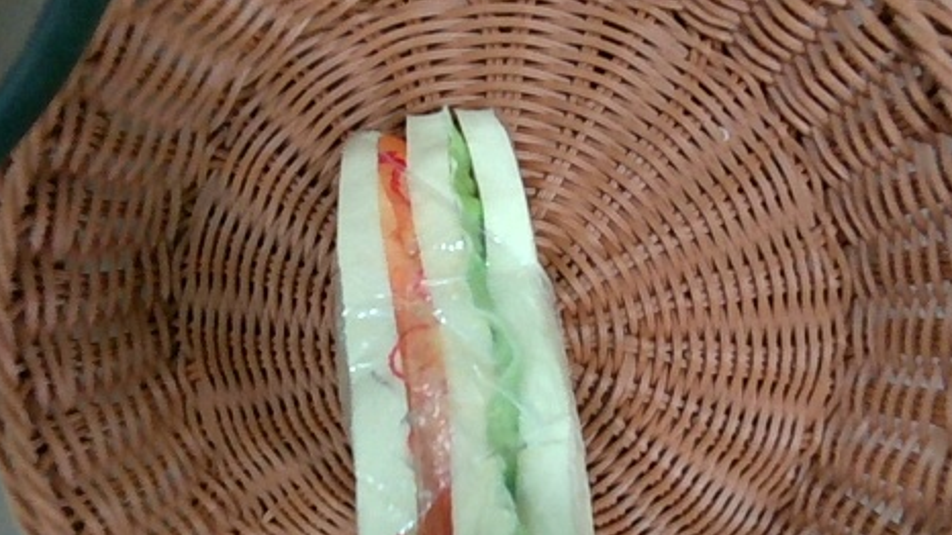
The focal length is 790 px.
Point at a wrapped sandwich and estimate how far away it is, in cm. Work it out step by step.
Location: (458, 456)
Endpoints: (350, 415), (570, 393)
Apparent size = sqrt((570 - 350)^2 + (415 - 393)^2) = 221 px
Actual size ≈ 4.9 cm
Depth = focal length * actual size / apparent size = 790 * 4.9 / 221 = 17.5 cm
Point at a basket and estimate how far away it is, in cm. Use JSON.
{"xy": [836, 229], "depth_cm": 24.1}
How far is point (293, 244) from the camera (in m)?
0.251
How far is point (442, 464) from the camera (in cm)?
16.4
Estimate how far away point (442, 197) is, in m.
0.200
